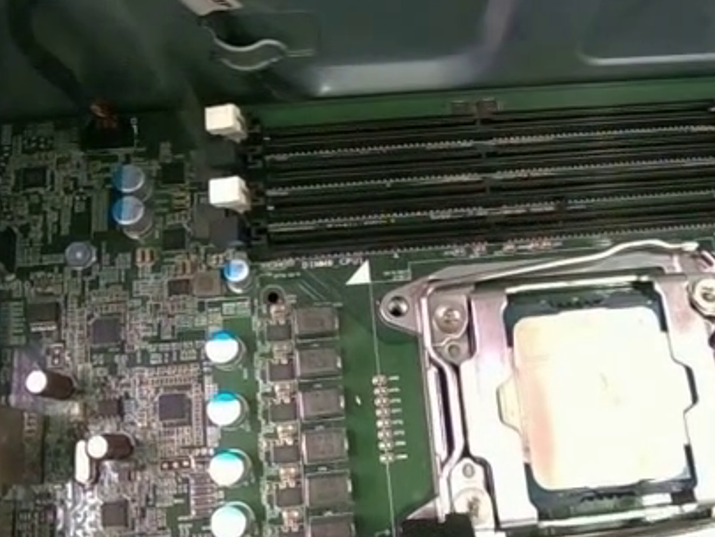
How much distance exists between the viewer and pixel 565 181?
0.192 meters

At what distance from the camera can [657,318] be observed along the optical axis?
178 mm

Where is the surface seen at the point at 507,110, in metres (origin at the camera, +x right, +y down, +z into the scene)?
(0.043, -0.045, 0.197)

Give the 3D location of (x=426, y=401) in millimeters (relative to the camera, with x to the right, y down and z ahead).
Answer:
(18, 34, 176)

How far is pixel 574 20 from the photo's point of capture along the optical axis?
178mm

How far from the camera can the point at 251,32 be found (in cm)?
17.6

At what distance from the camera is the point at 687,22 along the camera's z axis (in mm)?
181

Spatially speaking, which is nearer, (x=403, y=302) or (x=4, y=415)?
(x=4, y=415)

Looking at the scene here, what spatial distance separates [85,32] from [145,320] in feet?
0.232

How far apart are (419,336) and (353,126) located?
6.1 centimetres

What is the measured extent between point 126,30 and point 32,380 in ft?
0.277

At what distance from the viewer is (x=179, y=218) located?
19.1 centimetres

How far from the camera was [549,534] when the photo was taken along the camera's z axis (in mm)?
167

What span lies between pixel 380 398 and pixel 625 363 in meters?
0.062

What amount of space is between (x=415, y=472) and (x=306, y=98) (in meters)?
0.107

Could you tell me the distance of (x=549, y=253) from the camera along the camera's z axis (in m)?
0.187

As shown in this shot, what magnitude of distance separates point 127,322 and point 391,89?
0.318 ft

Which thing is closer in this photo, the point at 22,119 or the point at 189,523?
the point at 189,523

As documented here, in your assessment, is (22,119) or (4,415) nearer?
(4,415)

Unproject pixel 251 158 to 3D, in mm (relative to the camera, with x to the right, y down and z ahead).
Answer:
(-27, -28, 181)

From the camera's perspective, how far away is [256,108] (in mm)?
198
